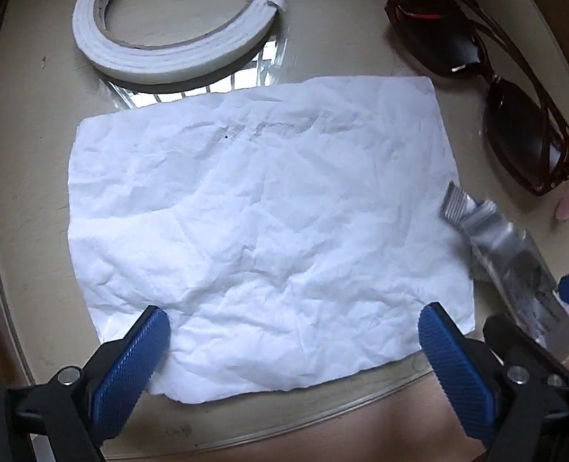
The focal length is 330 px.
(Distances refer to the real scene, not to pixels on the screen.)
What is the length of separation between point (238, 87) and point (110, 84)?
60 mm

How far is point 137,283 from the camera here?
0.393 ft

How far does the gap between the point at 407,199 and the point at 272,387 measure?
9.9 cm

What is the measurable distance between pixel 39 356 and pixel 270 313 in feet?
0.38

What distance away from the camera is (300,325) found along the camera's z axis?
127 millimetres

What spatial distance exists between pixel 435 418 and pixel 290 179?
0.15m

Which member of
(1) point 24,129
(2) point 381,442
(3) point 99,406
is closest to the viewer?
(3) point 99,406

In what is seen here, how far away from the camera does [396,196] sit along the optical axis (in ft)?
0.44

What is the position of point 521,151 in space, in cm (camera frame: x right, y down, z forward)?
(11.8, -3.8, 12.8)

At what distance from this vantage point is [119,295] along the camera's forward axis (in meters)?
0.12

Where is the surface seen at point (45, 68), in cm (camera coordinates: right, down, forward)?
(-12.3, -8.1, 11.7)

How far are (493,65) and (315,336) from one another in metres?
0.19

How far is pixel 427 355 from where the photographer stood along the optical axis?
0.10 metres

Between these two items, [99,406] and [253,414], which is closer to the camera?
[99,406]

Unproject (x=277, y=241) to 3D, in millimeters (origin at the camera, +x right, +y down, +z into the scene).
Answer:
(-3, 4, 127)

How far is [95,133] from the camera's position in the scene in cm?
12.0

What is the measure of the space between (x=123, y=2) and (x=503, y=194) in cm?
22.7

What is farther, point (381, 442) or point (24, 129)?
point (381, 442)

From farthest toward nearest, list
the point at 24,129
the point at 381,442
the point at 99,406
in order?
the point at 381,442 > the point at 24,129 > the point at 99,406

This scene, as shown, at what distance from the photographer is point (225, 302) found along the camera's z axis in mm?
124

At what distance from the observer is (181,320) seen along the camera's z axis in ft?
0.40

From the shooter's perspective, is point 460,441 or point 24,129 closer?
point 24,129

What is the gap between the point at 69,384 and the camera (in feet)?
0.21
